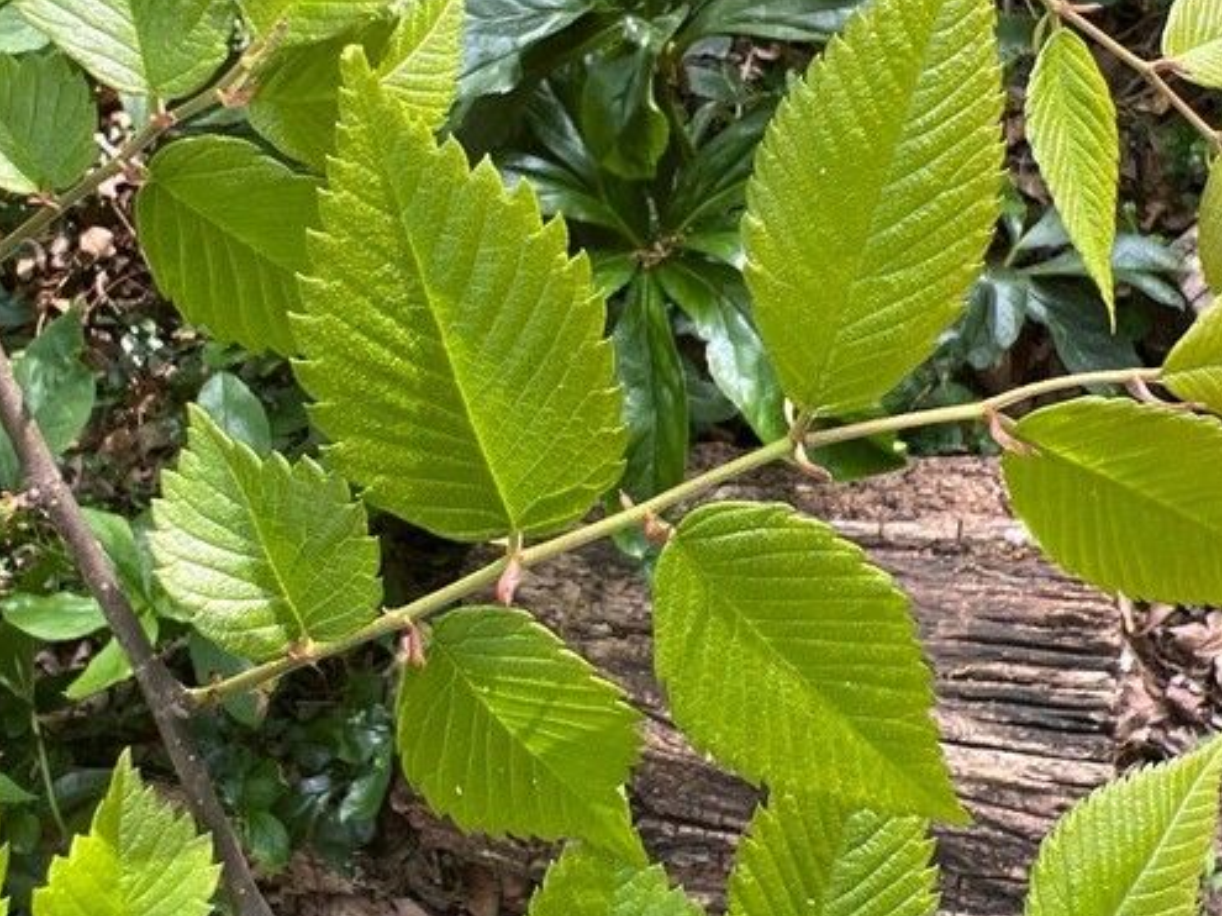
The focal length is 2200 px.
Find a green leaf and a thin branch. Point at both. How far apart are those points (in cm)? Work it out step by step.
Green leaf: pixel (882, 183), depth ≈ 37.4 cm
Thin branch: pixel (640, 514), depth ≈ 39.8 cm
Gap in the image plane ≈ 7.2 cm
Depth gap = 39.8 - 37.4 = 2.4 cm
Total distance = sqrt(gap in the image plane^2 + depth gap^2) = sqrt(7.2^2 + 2.4^2) = 7.6 cm
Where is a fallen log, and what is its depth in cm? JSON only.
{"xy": [983, 690], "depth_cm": 113.0}
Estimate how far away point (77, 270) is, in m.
1.339
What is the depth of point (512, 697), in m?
0.404
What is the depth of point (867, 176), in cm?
37.3
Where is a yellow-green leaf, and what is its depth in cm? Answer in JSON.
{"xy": [1166, 507], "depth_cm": 39.4}
